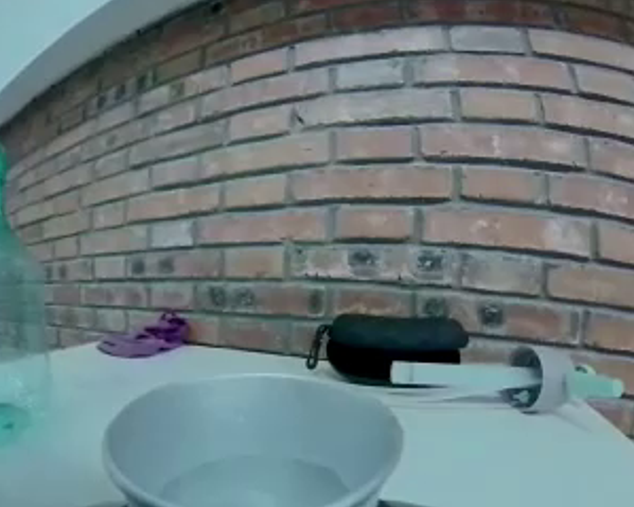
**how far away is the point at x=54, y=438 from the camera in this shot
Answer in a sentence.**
It's about 17 centimeters away.

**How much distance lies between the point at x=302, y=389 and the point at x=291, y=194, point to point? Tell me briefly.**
Straight line: 44 centimeters.

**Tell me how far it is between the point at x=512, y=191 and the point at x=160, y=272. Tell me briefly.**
roughly 59 centimeters

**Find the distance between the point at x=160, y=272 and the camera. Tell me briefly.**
Approximately 57 centimeters.

